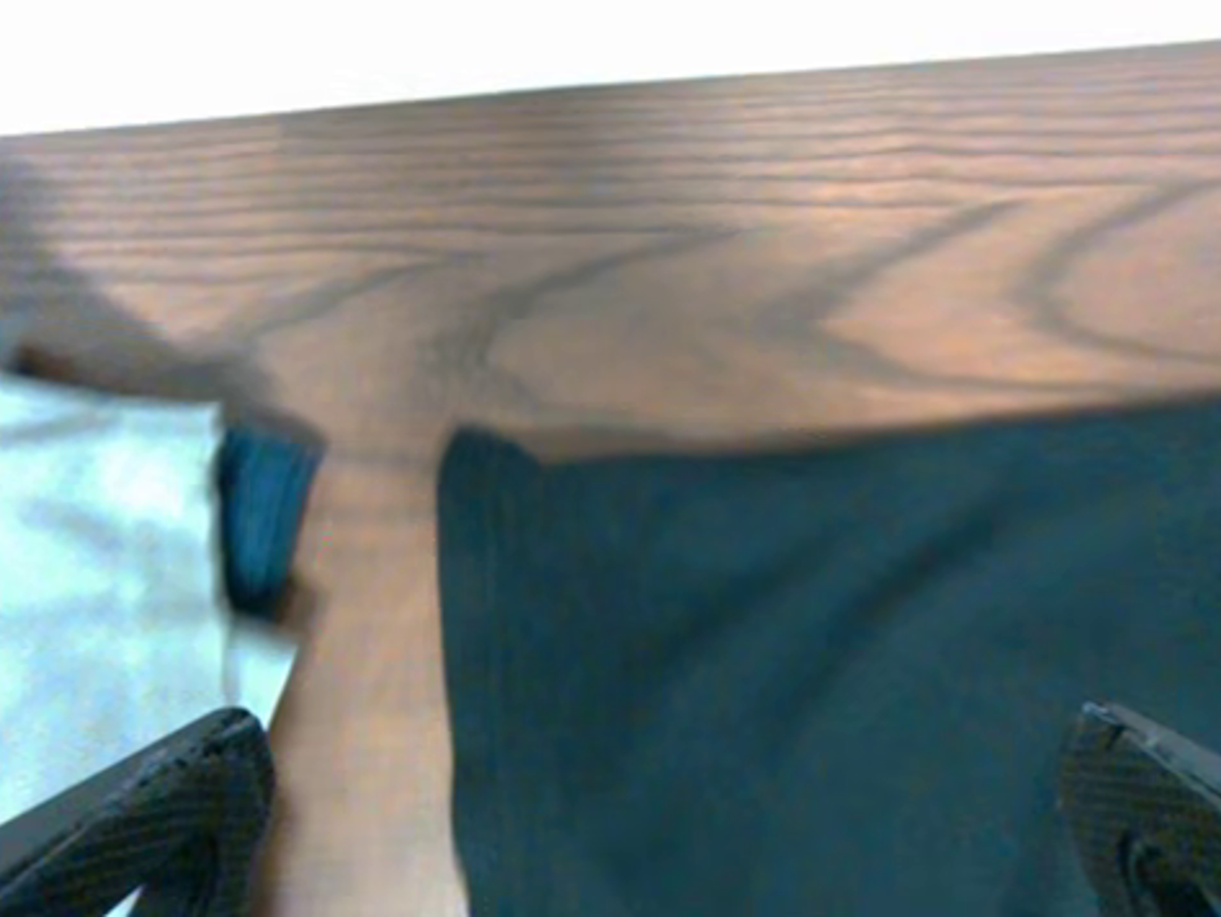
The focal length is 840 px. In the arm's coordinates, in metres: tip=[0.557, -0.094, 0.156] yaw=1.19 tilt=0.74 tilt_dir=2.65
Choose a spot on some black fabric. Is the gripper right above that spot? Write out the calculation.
Black fabric: pixel (784, 645)
Where the gripper would land: (606, 715)
Offset right in the image ≈ 0.055 m
Offset up in the image ≈ 0.022 m
Image right, in the arm's axes = (cos(yaw), sin(yaw)) = (cos(1.19), sin(1.19)) = (0.372, 0.928)
Image up, in the arm's axes = (-sin(yaw), cos(yaw)) = (-0.928, 0.372)
Move = offset right × image right + offset up × image up = 0.055 × (0.372, 0.928) + 0.022 × (-0.928, 0.372) = (0.000, 0.059) m
Goal = tip + move = (0.557, -0.094) + (0.000, 0.059) = (0.557, -0.035) m
Distance to move = √(0.000² + 0.059²) = 0.059 m
Lined up (within 0.02 m)? 0.059 ≥ 0.02, so no
